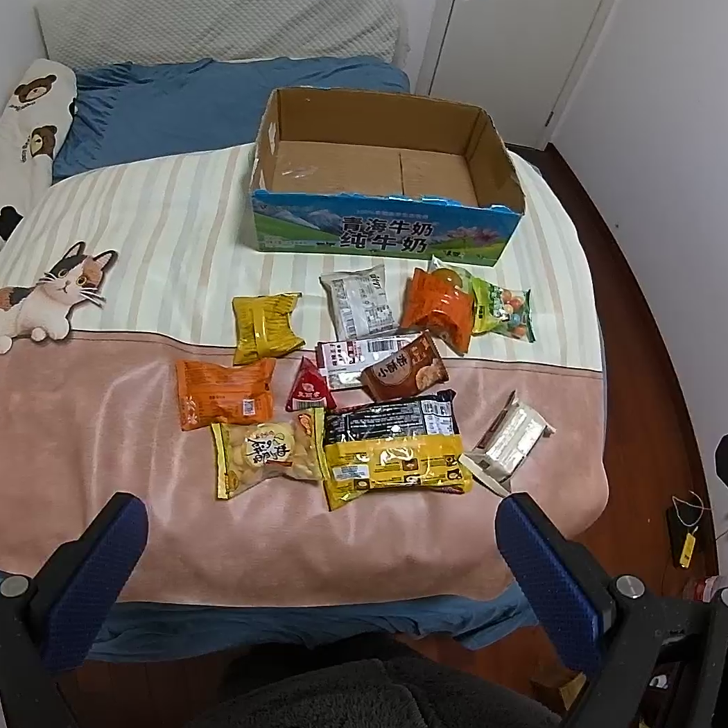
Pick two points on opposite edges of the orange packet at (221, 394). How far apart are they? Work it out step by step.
Real size ≈ 9.4 cm
Endpoints: (177, 395), (271, 394)
Size in the image = √((271 − 177)² + (395 − 394)²) = 94 px
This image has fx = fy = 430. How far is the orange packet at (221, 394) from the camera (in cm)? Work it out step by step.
Depth = focal length × real size ÷ size in the image = 430 × 9.4 ÷ 94 = 43.0 cm
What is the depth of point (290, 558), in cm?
37.1
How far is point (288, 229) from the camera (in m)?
0.443
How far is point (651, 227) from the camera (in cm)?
147.1
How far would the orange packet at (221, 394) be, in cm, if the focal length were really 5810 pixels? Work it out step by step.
Depth = focal length × real size ÷ size in the image = 5810 × 9.4 ÷ 94 = 581.0 cm
